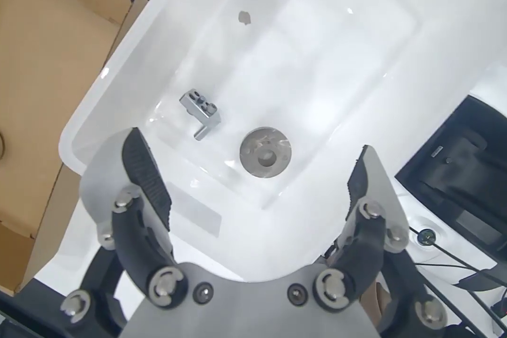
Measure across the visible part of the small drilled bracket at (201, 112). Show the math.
True span ≈ 4.7 cm
Opposite edges: (192, 89), (209, 131)
Span in the image = √((209 - 192)² + (131 - 89)²) = 45 px
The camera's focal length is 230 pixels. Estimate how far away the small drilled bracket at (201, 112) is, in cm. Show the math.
Depth = focal length · true span / span in the image = 230 · 4.7 / 45 = 24.0 cm
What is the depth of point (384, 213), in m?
0.083
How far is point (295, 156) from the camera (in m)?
0.256
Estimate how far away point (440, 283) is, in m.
0.699
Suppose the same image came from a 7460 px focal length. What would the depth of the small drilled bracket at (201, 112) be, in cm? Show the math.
Depth = focal length · true span / span in the image = 7460 · 4.7 / 45 = 779.2 cm
